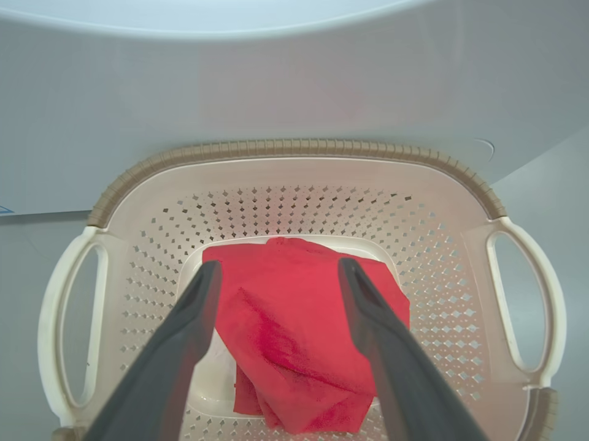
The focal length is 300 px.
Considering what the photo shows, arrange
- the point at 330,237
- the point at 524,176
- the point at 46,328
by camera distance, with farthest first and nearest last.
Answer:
the point at 524,176, the point at 330,237, the point at 46,328

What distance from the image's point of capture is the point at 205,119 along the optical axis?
196 millimetres

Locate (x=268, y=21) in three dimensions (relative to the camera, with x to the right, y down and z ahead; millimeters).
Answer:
(-12, -93, 141)

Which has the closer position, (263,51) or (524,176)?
(263,51)

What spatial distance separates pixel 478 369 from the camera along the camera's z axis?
0.19 metres

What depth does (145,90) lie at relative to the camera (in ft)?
0.54

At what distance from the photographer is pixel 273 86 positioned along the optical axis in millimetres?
181

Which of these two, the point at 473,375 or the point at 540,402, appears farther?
the point at 473,375

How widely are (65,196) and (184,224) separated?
0.11 m

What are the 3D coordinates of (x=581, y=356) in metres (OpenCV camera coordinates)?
(0.321, 0.152, 0.326)

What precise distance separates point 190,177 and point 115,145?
0.06 meters

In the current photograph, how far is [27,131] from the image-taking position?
175 millimetres

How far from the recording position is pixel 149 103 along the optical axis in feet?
0.57

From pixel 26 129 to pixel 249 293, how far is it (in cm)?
17.3

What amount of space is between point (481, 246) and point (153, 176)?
0.23 m

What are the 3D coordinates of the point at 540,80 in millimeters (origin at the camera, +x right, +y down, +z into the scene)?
(164, -94, 205)

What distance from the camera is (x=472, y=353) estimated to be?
201 mm

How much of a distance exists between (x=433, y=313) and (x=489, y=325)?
0.168 feet

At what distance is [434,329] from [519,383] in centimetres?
7.2

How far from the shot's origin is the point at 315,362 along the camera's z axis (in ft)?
0.59

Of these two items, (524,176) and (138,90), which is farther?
(524,176)

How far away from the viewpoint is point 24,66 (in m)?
0.14

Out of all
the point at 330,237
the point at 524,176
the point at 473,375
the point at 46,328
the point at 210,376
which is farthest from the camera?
the point at 524,176
